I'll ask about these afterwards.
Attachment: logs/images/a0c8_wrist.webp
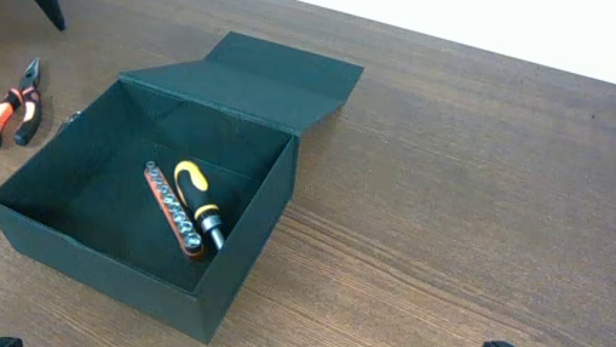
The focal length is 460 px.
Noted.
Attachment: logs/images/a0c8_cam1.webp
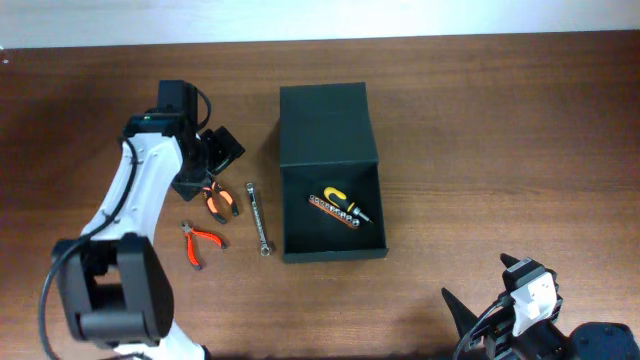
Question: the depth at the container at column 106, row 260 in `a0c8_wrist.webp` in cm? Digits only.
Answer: 31.8

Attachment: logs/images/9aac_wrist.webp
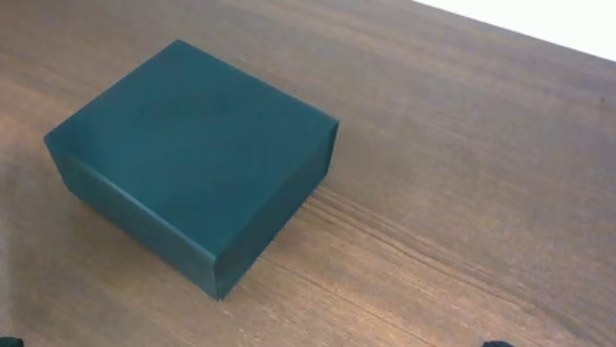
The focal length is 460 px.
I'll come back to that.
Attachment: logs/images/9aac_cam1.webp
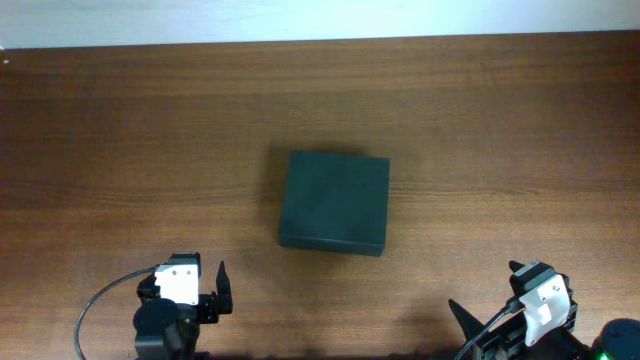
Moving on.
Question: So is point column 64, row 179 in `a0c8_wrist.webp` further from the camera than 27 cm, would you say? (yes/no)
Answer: yes

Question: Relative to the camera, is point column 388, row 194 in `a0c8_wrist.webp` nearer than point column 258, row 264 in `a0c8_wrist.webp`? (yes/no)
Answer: no

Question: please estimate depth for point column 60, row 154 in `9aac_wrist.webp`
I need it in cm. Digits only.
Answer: 39.4

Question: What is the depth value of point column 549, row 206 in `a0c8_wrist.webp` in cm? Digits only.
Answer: 50.5

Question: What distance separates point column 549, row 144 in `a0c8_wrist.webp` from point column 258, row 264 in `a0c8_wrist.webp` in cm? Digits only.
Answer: 37.3

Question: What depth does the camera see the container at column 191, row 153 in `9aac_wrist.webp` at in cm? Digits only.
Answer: 40.1

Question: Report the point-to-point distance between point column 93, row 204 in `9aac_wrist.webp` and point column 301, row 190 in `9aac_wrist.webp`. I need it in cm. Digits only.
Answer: 20.8

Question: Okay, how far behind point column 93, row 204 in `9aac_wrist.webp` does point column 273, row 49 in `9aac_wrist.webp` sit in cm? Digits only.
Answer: 19.5

